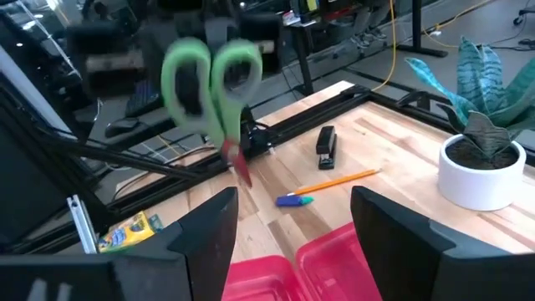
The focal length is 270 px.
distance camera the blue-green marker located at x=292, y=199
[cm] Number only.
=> 50.5
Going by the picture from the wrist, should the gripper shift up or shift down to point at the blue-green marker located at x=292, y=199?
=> down
